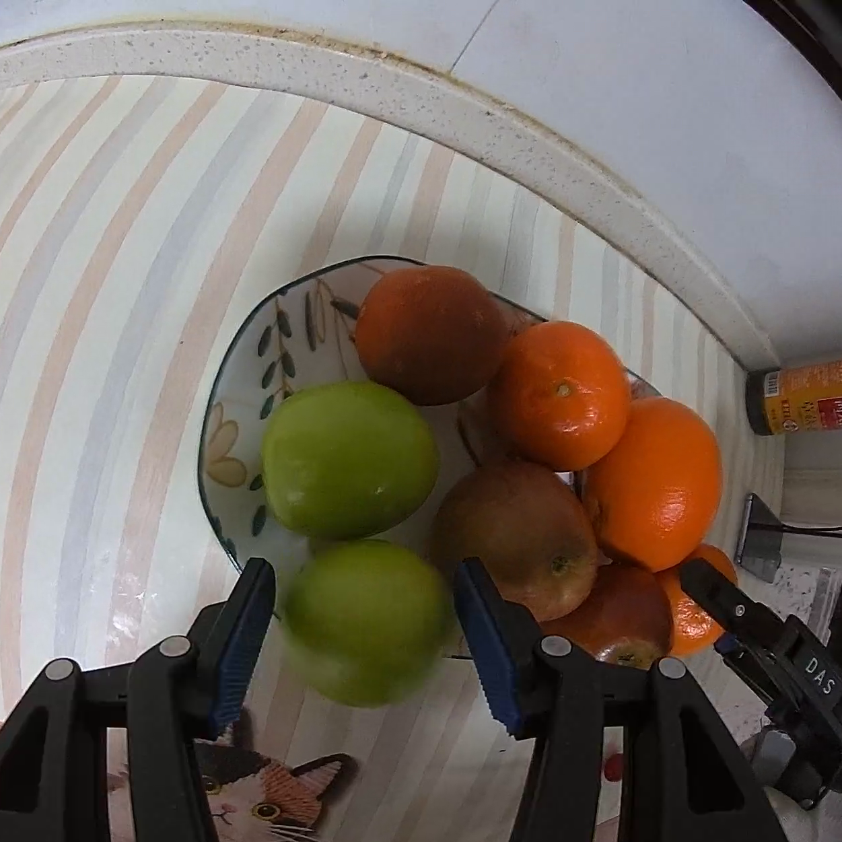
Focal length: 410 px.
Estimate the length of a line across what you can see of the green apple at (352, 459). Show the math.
Real size ≈ 5.6 cm
Endpoints: (261, 474), (437, 447)
Size in the image = √((437 - 261)² + (474 - 447)²) = 178 px
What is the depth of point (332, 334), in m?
0.163
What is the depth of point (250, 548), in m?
0.143
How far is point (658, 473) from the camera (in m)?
0.142
